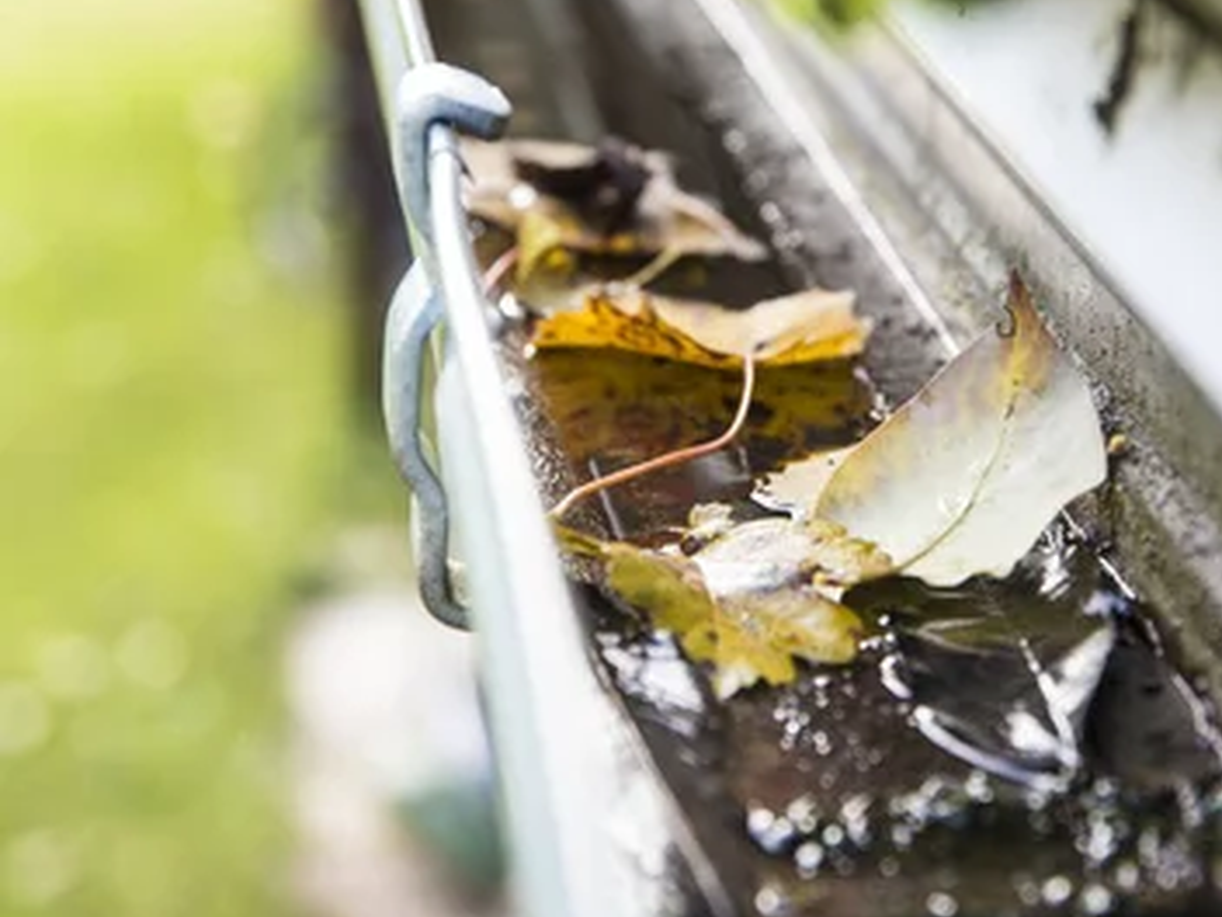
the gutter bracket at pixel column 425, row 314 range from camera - 0.56 metres
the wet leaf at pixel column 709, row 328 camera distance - 0.63 metres
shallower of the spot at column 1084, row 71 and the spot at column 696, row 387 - The spot at column 1084, row 71
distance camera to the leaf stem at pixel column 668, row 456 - 0.59 metres
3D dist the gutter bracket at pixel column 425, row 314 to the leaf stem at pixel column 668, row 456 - 0.06 metres
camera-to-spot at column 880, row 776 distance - 0.51 metres
